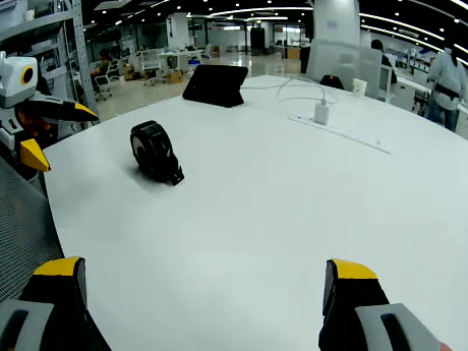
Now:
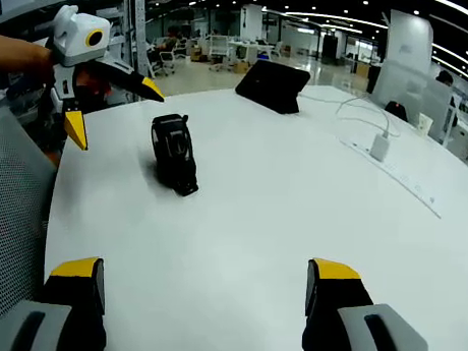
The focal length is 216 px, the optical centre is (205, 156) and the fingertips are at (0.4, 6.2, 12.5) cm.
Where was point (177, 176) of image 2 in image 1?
[165, 170]
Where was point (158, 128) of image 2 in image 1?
[139, 134]
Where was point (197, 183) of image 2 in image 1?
[182, 173]
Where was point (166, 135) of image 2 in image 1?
[149, 138]
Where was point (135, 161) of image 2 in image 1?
[118, 170]
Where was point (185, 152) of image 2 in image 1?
[167, 149]
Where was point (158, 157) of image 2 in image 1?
[140, 161]
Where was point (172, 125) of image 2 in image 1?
[152, 129]
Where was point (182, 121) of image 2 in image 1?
[158, 124]
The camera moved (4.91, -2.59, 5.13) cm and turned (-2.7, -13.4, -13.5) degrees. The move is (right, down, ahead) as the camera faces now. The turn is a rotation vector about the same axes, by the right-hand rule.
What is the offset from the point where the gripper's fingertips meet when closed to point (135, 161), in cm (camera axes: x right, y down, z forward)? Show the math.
Same point in image 1: (118, 170)
Lens distortion: too large to triangulate
Depth by eye ≈ 35.3 cm
Right of the camera ≈ -11.8 cm
Down from the camera ≈ 0.9 cm
From the fingertips = (right, down, depth) - fingertips = (-11.8, 0.9, 35.3) - (0.4, 6.2, 12.5) = (-12.2, -5.3, 22.8) cm
Would the fingertips close on that exact spot? no
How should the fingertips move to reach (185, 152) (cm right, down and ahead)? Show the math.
Same point in image 1: (167, 149)
Lens distortion: small
With the camera's turn undone = (167, 149) rotated by (2.7, 13.4, 13.5) degrees = (221, 136)
Disparity in x = 221 - 185 = 36 px
Pixels from centre = 221 - 205 = 16 px
Depth = (focal length * move right - pixels from centre * move ahead) / disparity = (216 * 4.91 - 16 * 5.13) / 36 = (1060.56 - 82.08) / 36 = 978.48 / 36 = 27.2 cm
Right of the camera = (x - centre x) * depth / focal length = (185 - 205) * 27.2 / 216 = -2.5 cm
Down from the camera = (y - centre y) * depth / focal length = (152 - 156) * 27.2 / 216 = -0.5 cm
From the fingertips = (right, down, depth) - fingertips = (-2.5, -0.5, 27.2) - (0.4, 6.2, 12.5) = (-2.9, -6.7, 14.7) cm
Would the fingertips close on that exact spot? no
